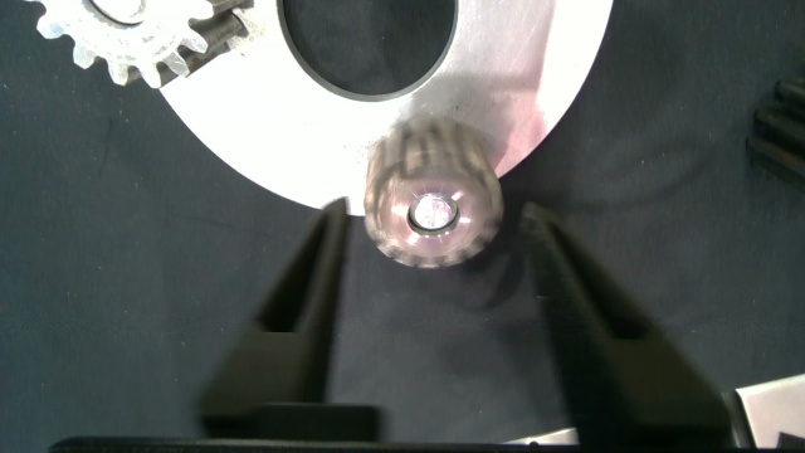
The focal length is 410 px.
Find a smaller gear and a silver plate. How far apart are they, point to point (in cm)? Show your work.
Smaller gear: at (152, 37), depth: about 9.1 cm
Silver plate: at (292, 130), depth: about 13.3 cm
Offset across the image: about 2.3 cm
Depth offset = 13.3 - 9.1 = 4.2 cm
Total distance = sqrt(offset across the image^2 + depth offset^2) = sqrt(2.3^2 + 4.2^2) = 4.8 cm
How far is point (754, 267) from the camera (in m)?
0.18
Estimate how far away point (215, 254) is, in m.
0.17
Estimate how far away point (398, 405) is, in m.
0.24
